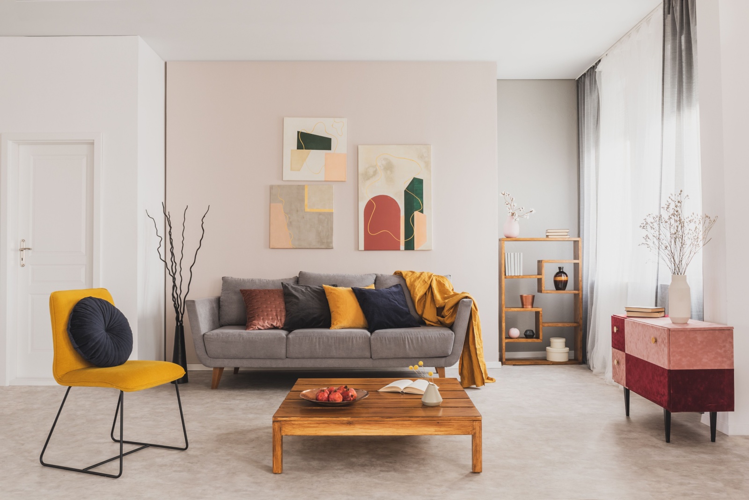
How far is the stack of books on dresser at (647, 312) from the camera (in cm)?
348.8
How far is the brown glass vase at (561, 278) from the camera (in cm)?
535.2
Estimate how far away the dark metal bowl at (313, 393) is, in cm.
276.6
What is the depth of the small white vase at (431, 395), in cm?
273.4
